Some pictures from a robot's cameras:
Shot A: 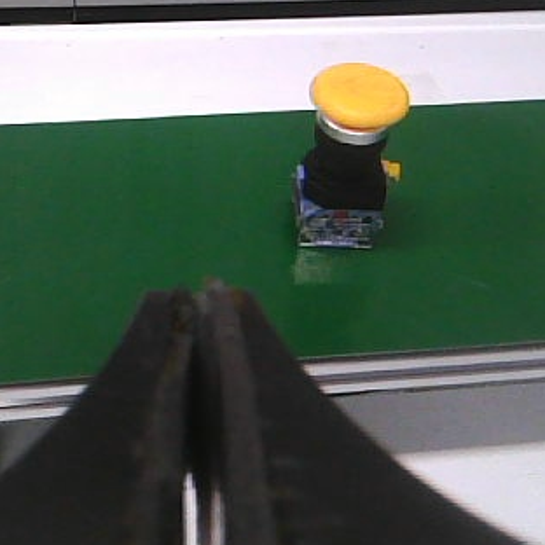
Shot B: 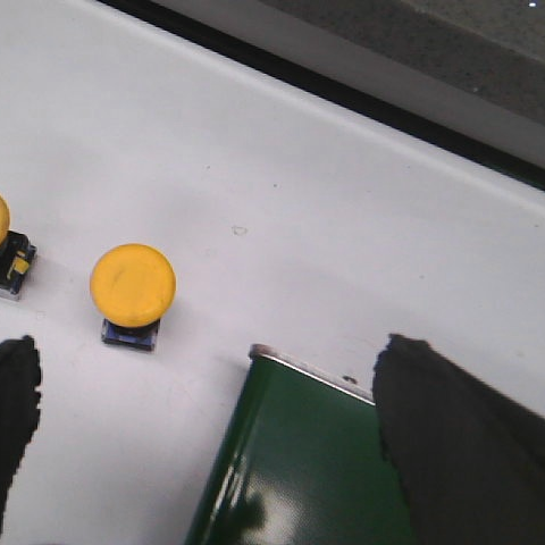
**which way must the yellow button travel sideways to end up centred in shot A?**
Left.

